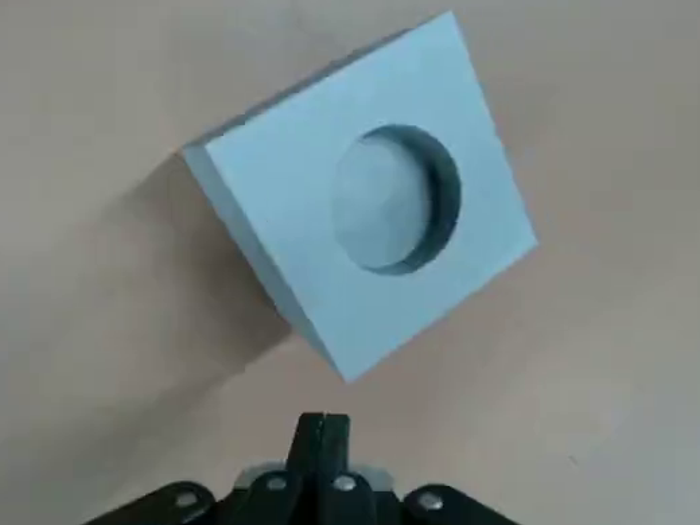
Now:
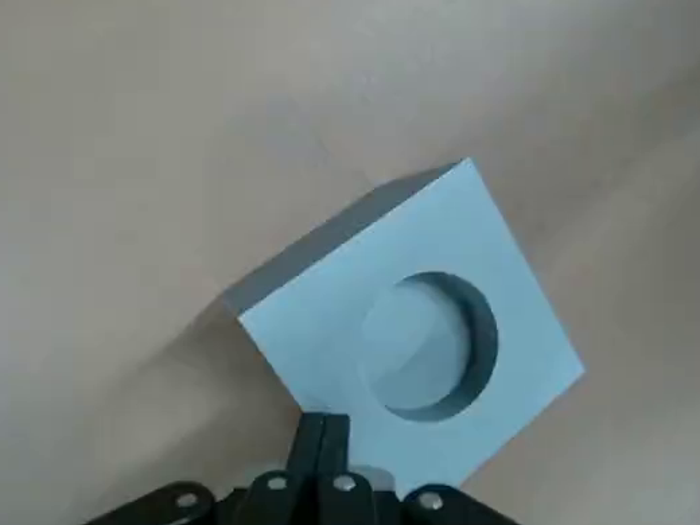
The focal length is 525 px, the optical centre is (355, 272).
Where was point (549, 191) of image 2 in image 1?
[516, 77]
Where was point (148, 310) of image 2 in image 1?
[99, 161]
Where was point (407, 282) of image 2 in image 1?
[374, 136]
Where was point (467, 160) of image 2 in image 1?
[447, 13]
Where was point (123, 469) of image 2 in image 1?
[73, 325]
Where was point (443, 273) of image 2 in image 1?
[411, 128]
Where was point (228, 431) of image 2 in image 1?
[182, 293]
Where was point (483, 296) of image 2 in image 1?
[449, 155]
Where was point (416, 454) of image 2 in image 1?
[374, 304]
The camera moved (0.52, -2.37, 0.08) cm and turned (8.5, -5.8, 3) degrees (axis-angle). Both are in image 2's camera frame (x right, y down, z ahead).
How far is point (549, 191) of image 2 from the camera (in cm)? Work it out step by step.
Same point in image 1: (516, 77)
Lens distortion: small
Without the rotation = (516, 77) rotated by (-8.5, 5.8, -3) degrees = (559, 147)
Shift in y = 147 - 191 = -44 px
Pixels from centre = 147 - 272 = -125 px
Depth = (focal length × move down - pixels from centre × move ahead) / shift = (525 × (-2.37) - (-125) × 0.08) / (-44) = (-1244.25 - (-10)) / (-44) = -1234.25 / (-44) = 28.1 cm
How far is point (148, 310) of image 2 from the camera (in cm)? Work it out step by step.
Same point in image 1: (99, 161)
Lens distortion: small
Without the rotation = (99, 161) rotated by (-8.5, 5.8, -3) degrees = (163, 255)
Shift in y = 255 - 310 = -55 px
Pixels from centre = 255 - 272 = -17 px
Depth = (focal length × move down - pixels from centre × move ahead) / shift = (525 × (-2.37) - (-17) × 0.08) / (-55) = (-1244.25 - (-1.36)) / (-55) = -1242.89 / (-55) = 22.6 cm
